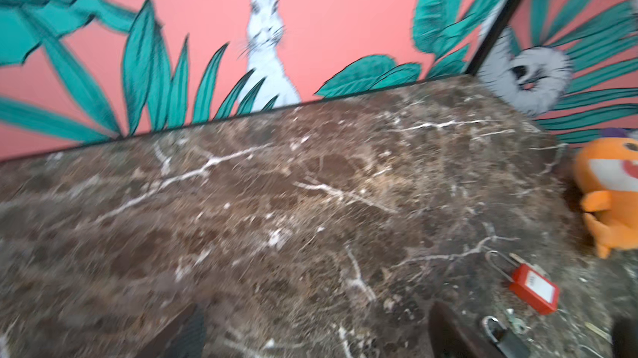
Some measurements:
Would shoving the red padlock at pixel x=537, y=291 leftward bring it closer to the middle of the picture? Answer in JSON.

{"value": "yes"}

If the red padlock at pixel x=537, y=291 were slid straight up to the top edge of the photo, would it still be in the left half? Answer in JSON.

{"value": "no"}

